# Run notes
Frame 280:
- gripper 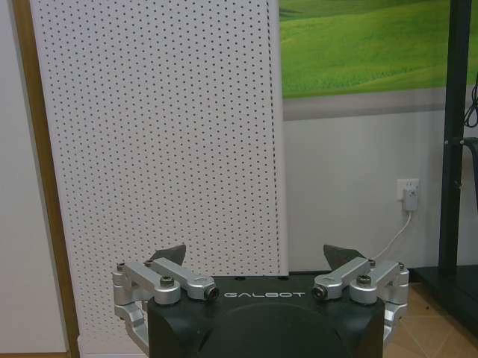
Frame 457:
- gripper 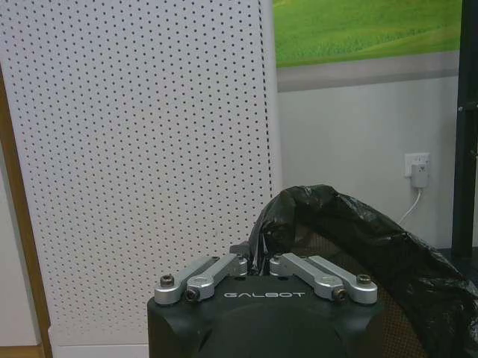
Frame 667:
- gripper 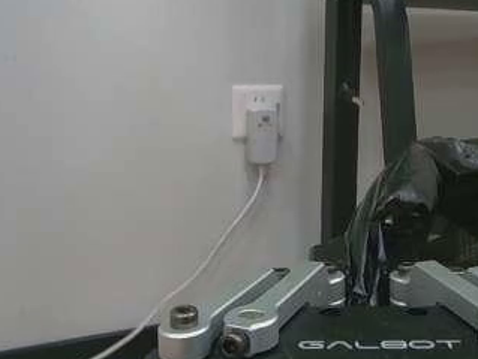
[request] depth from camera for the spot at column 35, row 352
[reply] 926 mm
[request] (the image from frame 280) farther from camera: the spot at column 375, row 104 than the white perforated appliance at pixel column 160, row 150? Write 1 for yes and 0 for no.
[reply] 1
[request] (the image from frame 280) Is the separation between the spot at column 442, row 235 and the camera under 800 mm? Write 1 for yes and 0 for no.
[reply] 0
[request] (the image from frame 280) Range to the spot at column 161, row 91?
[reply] 647 mm
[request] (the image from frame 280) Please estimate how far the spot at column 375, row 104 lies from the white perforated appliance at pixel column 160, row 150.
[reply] 856 mm
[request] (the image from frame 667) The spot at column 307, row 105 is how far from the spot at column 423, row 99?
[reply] 222 mm
